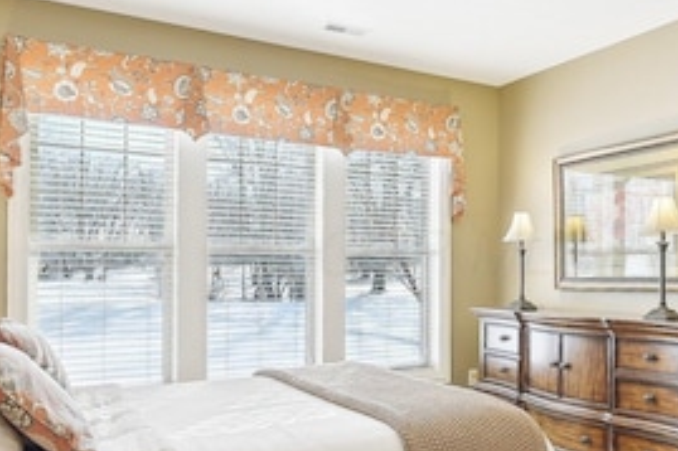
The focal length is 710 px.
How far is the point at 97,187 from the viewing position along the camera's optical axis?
431cm

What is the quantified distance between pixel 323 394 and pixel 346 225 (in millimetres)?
2358

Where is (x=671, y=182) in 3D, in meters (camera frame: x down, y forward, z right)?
(-0.25, 3.93, 1.96)

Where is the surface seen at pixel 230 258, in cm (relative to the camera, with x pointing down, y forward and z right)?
(22, 462, -66)

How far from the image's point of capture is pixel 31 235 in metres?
4.13

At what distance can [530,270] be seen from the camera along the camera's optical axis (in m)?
5.11

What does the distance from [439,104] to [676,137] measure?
6.15 ft

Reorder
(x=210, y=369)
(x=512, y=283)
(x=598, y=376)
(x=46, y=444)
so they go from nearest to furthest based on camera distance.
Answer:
(x=46, y=444)
(x=598, y=376)
(x=210, y=369)
(x=512, y=283)

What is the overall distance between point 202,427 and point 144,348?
2.12 m

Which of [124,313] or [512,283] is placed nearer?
[124,313]

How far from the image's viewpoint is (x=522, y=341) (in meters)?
4.33

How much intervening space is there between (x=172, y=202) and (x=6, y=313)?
3.53 feet

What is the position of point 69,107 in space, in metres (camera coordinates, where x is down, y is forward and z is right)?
(-0.64, 4.12, -1.44)

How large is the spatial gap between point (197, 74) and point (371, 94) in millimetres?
1219

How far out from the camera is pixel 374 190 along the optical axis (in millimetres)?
5112

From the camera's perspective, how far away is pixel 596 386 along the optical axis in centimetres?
375

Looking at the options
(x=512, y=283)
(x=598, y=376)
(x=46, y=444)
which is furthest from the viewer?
(x=512, y=283)

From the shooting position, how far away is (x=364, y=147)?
4.95 m

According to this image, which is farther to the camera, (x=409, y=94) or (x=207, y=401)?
(x=409, y=94)

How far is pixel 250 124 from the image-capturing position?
180 inches

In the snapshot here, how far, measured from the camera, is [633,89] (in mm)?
4288

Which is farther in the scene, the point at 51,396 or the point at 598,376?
the point at 598,376

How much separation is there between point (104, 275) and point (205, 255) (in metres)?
0.58
